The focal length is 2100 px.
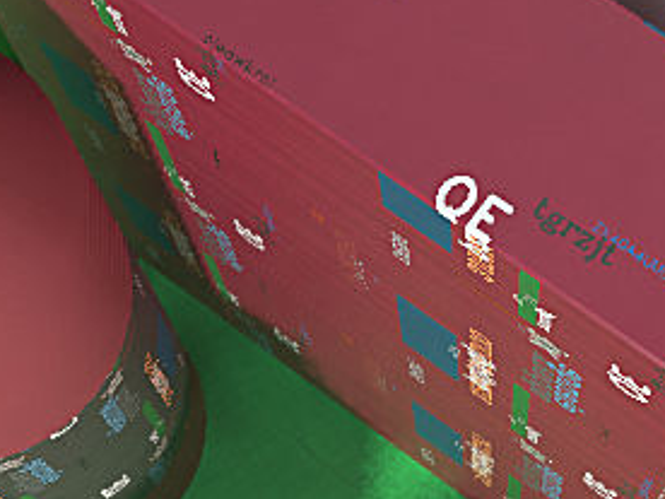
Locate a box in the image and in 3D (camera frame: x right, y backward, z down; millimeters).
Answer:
(377, 119), at (9, -405, -25)

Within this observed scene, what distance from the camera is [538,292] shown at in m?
0.401

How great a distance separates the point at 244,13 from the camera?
41.4cm

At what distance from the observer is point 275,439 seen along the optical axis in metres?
0.688

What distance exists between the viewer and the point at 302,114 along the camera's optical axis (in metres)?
0.407

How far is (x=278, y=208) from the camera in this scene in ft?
1.618

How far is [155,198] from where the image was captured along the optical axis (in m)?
0.592

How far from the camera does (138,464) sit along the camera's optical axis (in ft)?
2.009

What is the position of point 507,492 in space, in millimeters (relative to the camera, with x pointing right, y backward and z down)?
(51, -616, 71)

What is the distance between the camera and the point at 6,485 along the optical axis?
56.2 cm
